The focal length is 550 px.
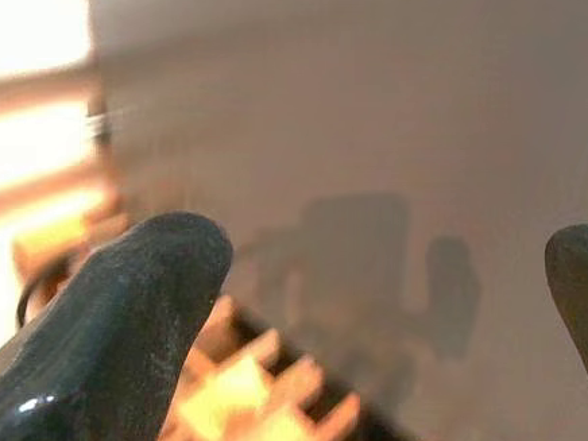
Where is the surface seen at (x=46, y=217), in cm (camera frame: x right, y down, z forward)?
(-18.0, -0.2, 41.7)

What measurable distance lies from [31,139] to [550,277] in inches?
14.48

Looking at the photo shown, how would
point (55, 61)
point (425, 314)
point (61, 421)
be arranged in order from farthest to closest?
point (55, 61), point (425, 314), point (61, 421)

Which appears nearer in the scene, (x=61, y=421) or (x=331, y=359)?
(x=61, y=421)

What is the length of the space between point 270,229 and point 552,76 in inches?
6.50

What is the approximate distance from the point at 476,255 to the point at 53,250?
0.33 meters

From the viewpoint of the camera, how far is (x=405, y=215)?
8.43 inches

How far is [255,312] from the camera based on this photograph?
12.99 inches

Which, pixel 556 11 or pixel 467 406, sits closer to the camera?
pixel 556 11

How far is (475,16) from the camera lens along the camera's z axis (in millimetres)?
158

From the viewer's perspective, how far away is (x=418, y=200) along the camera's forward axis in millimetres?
206

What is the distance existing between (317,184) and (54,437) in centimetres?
19.0

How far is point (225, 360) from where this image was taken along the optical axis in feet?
1.15

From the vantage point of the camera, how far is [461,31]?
0.537ft

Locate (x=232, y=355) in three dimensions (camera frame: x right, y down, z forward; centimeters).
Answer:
(-3.8, 8.5, 35.4)

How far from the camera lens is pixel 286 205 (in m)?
0.26

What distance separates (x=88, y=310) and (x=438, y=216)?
0.16 metres

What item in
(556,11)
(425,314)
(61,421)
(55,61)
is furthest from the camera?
(55,61)

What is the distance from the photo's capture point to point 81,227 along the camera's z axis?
434 millimetres

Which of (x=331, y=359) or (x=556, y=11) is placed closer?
(x=556, y=11)

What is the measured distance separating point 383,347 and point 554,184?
127mm

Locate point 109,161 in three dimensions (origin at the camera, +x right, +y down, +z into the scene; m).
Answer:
(-0.124, -0.040, 0.381)

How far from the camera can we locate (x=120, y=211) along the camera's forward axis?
40.4 centimetres
